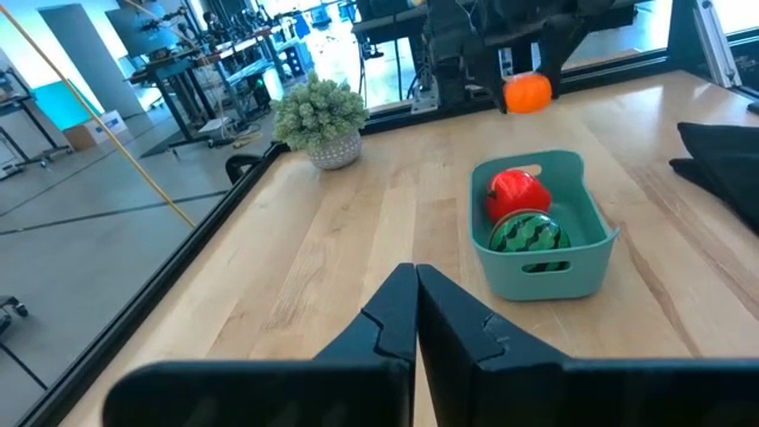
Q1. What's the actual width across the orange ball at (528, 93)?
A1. I'd estimate 1.9 inches.

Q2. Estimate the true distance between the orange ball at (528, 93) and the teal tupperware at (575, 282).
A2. Roughly 8.5 inches.

